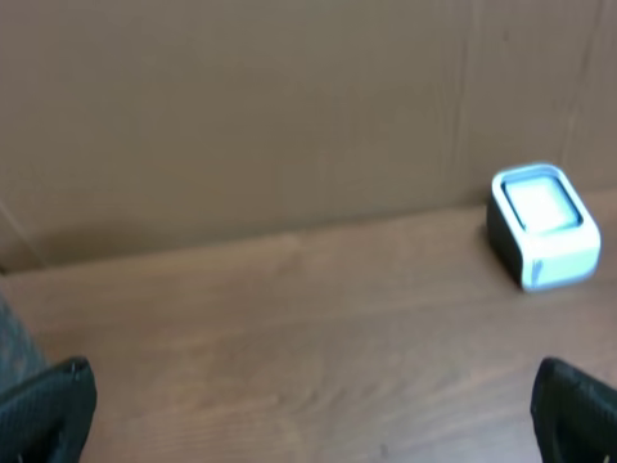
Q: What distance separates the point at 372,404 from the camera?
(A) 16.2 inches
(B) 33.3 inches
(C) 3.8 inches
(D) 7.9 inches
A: (A) 16.2 inches
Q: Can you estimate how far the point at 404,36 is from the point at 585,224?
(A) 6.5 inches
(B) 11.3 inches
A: (B) 11.3 inches
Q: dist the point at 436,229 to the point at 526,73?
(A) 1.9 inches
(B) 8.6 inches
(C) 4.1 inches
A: (B) 8.6 inches
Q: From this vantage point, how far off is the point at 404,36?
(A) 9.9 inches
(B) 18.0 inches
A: (B) 18.0 inches
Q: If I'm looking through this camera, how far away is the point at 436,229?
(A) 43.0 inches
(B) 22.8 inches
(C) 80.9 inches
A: (B) 22.8 inches
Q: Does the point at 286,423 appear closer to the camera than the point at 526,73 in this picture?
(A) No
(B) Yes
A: (B) Yes
